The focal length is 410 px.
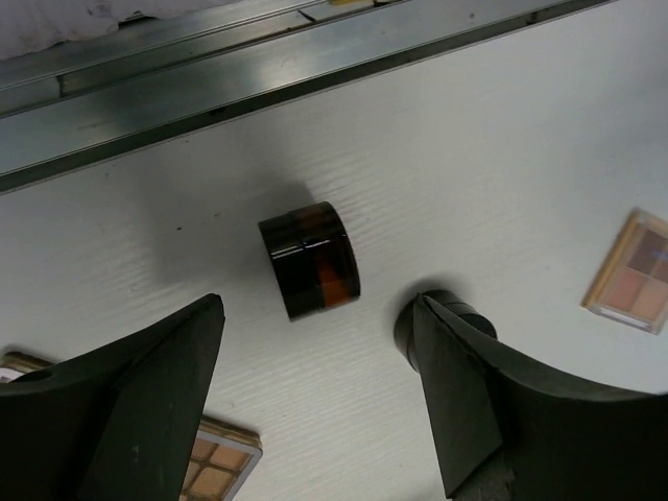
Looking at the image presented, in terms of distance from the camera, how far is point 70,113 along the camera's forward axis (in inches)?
6.23

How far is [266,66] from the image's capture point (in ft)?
0.566

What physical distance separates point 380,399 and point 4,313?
19.2cm

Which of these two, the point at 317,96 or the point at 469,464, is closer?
the point at 469,464

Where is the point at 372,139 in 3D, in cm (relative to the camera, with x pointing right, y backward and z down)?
(1.8, -19.3, -5.5)

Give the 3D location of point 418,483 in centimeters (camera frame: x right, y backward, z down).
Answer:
(5.7, -27.6, 15.4)

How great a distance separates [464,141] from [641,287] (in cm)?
17.1

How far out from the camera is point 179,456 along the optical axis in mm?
108

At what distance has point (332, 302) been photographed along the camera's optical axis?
0.556 ft

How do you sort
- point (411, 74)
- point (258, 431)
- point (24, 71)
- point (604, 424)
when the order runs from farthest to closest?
point (258, 431) → point (411, 74) → point (24, 71) → point (604, 424)

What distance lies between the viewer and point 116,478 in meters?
0.078

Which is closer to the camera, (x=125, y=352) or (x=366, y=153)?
(x=125, y=352)

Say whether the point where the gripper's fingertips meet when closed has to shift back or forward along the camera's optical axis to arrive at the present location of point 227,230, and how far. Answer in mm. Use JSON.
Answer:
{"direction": "forward", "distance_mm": 38}

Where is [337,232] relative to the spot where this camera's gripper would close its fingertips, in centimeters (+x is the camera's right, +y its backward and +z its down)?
(0.8, -1.3, -2.6)

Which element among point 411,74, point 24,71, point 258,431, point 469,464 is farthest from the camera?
point 258,431

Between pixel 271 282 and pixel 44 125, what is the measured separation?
0.113m

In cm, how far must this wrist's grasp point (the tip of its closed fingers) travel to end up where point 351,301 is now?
2.8

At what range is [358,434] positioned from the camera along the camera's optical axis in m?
0.248

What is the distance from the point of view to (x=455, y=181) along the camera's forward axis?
0.212 m

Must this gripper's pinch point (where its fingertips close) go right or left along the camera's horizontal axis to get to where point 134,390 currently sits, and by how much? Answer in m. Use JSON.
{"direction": "left", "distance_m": 0.035}

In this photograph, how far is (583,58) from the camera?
21.1 centimetres

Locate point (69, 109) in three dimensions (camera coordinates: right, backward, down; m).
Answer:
(-0.103, -0.158, -0.058)

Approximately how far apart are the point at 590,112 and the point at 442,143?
9.1cm

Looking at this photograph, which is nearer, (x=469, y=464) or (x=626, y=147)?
(x=469, y=464)

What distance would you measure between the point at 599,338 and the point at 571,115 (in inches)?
6.17

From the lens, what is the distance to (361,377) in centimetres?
23.4

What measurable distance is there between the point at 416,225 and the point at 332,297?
0.072m
